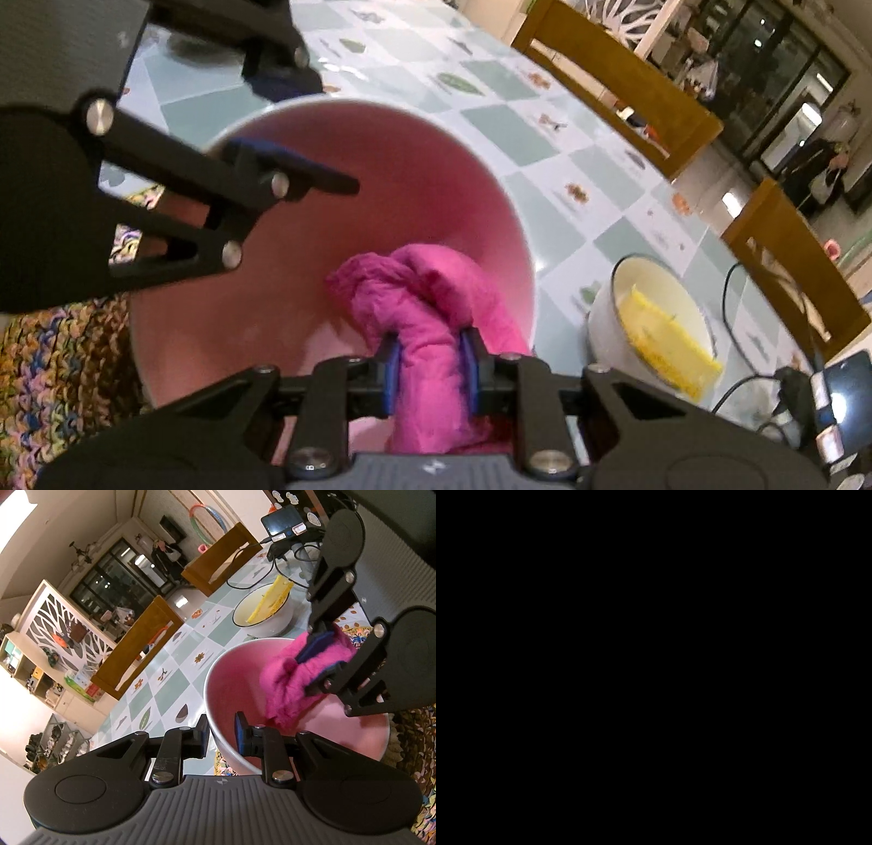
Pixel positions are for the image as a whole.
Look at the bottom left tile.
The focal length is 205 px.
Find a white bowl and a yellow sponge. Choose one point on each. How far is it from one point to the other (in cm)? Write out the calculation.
White bowl: pixel (273, 624), depth ≈ 31.2 cm
Yellow sponge: pixel (273, 599), depth ≈ 28.6 cm
Offset across the image ≈ 3.3 cm
Depth offset = 31.2 − 28.6 = 2.6 cm
Total distance = √(offset across the image² + depth offset²) = √(3.3² + 2.6²) = 4.2 cm
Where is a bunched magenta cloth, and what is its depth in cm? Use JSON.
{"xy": [294, 681], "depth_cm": 17.0}
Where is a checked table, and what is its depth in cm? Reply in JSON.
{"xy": [153, 698], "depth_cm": 50.9}
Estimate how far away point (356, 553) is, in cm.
8.6
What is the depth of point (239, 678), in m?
0.181
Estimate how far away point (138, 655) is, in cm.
74.0
